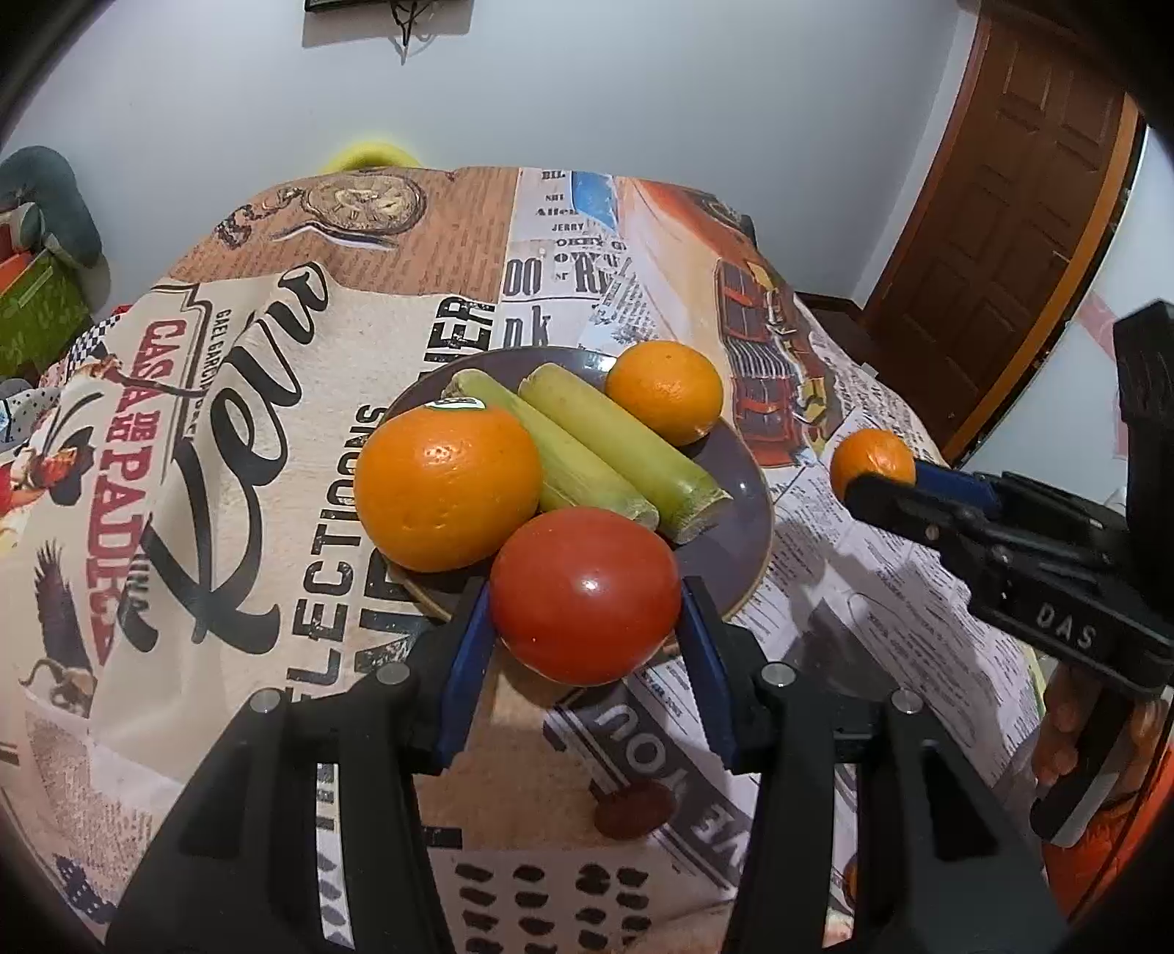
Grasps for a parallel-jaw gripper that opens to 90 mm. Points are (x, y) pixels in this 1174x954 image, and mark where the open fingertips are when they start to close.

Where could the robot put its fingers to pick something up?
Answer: [[627, 751], [638, 861]]

